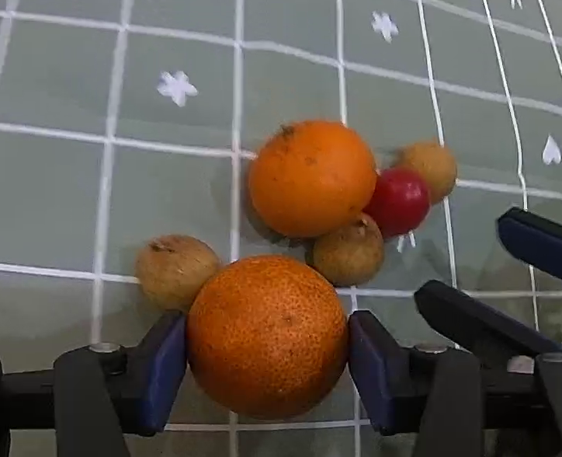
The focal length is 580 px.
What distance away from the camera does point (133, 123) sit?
206 mm

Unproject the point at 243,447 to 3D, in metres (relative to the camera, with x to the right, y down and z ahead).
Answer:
(-0.013, 0.076, 0.191)

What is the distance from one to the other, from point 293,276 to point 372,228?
68mm

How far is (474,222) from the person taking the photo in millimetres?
248

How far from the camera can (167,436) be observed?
18.3 centimetres

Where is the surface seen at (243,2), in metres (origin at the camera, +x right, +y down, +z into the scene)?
(-0.016, -0.097, 0.237)

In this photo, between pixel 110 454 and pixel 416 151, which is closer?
pixel 110 454

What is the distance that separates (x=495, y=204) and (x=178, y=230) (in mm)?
146

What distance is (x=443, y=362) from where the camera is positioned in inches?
4.00

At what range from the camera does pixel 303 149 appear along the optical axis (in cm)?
18.7

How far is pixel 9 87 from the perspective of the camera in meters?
0.193

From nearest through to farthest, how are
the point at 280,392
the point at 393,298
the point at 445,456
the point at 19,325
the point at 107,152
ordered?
the point at 445,456
the point at 280,392
the point at 19,325
the point at 107,152
the point at 393,298

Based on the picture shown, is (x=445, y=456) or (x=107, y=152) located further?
(x=107, y=152)

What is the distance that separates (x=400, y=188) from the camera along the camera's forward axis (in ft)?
0.689

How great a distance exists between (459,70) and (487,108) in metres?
0.023

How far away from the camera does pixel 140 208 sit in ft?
0.654

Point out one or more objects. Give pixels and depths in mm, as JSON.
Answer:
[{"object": "red fruit", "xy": [397, 200], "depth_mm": 210}]
